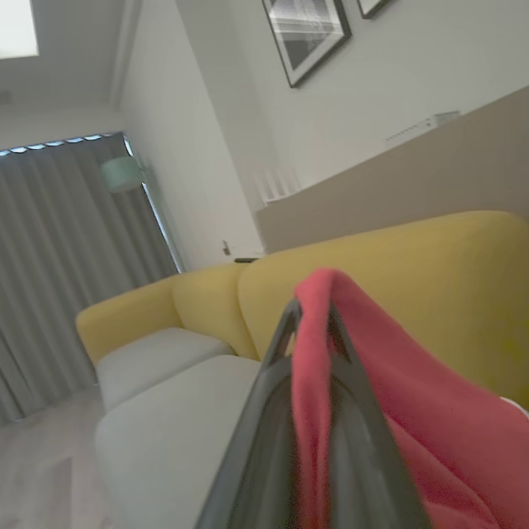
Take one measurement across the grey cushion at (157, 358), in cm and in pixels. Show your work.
True size ≈ 56.5 cm
Opposite edges: (100, 385), (207, 336)
Apparent size = sqrt((207 - 100)^2 + (385 - 336)^2) = 118 px
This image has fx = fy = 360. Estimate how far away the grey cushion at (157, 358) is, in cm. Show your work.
Depth = focal length * true size / apparent size = 360 * 56.5 / 118 = 172.4 cm
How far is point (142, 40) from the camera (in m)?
2.166
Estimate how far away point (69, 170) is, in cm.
306.2
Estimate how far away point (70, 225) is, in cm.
305.7
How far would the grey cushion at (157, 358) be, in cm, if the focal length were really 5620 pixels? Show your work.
Depth = focal length * true size / apparent size = 5620 * 56.5 / 118 = 2690.9 cm
